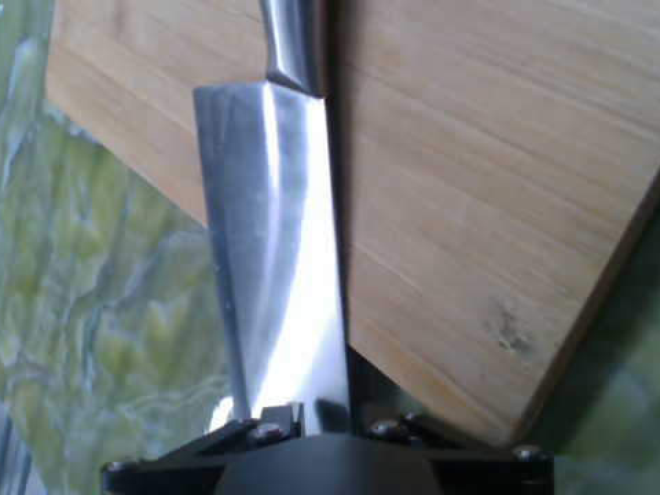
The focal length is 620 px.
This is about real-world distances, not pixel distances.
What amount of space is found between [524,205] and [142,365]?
0.890 ft

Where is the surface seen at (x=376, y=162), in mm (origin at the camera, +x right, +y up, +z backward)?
(17, 31, -224)

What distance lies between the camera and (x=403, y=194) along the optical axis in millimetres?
218

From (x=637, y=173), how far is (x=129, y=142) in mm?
250

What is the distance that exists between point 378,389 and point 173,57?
181 millimetres

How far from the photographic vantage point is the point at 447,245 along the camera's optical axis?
0.209m

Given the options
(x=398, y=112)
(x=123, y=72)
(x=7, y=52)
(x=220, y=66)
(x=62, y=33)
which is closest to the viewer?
(x=398, y=112)

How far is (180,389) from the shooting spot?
357 millimetres

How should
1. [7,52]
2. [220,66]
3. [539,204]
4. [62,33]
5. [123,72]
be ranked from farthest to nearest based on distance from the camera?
[7,52], [62,33], [123,72], [220,66], [539,204]

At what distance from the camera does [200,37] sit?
28.1 centimetres

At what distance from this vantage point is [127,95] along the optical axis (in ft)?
1.064

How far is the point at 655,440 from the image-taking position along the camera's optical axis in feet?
0.622

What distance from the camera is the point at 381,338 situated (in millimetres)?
232

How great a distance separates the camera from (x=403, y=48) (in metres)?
0.211

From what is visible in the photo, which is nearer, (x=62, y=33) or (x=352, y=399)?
(x=352, y=399)

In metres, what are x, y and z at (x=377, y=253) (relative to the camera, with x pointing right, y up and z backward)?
(0.018, -0.002, -0.229)

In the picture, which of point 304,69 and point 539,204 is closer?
point 539,204

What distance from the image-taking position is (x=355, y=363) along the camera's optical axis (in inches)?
9.29

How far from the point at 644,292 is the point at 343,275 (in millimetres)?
100

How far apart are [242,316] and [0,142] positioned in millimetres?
333

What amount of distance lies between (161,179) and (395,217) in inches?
5.67

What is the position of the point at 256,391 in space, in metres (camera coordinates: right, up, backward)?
(-0.030, -0.058, -0.251)

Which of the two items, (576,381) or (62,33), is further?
(62,33)
